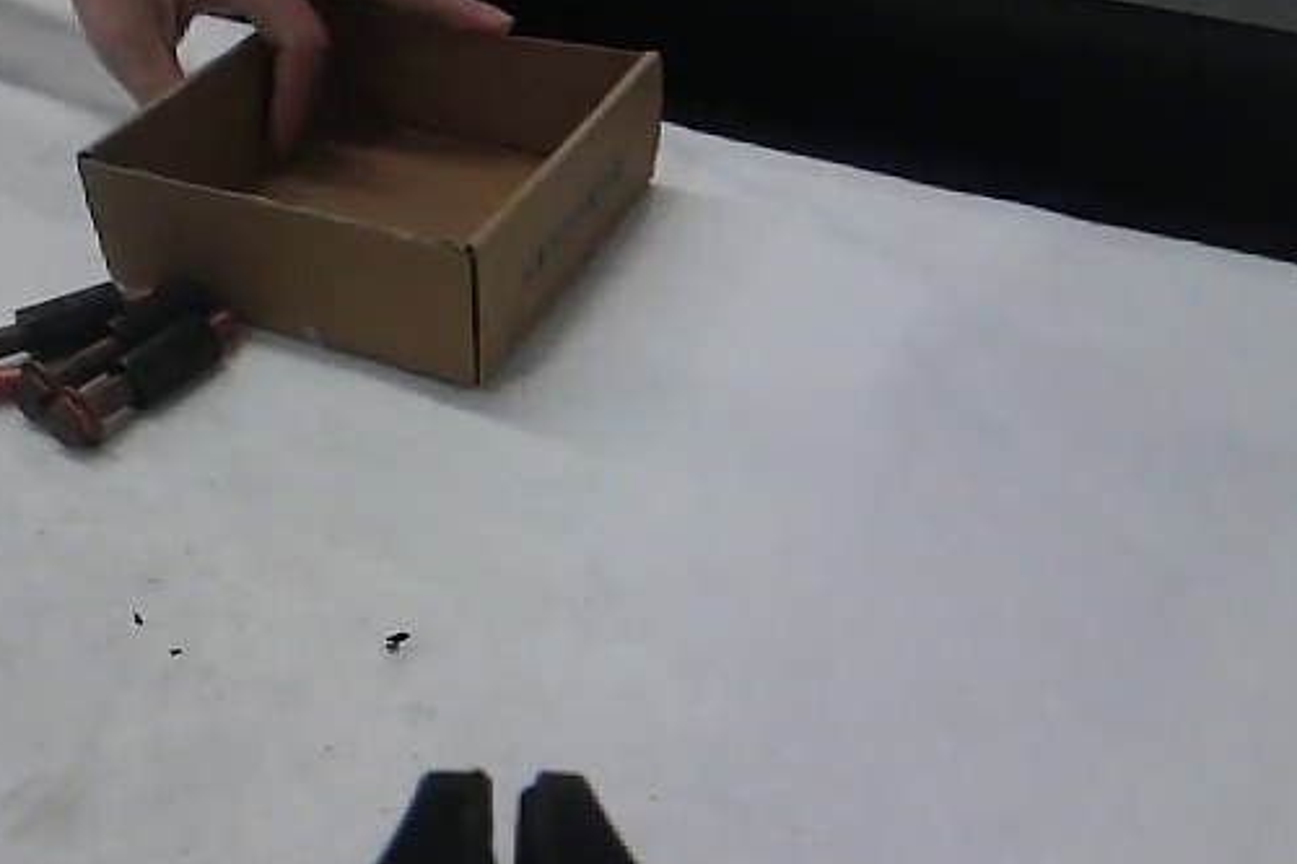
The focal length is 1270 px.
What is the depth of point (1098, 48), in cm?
48.9
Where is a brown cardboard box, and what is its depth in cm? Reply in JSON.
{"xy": [465, 169], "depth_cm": 52.0}
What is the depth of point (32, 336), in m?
0.427
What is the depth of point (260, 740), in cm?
32.2
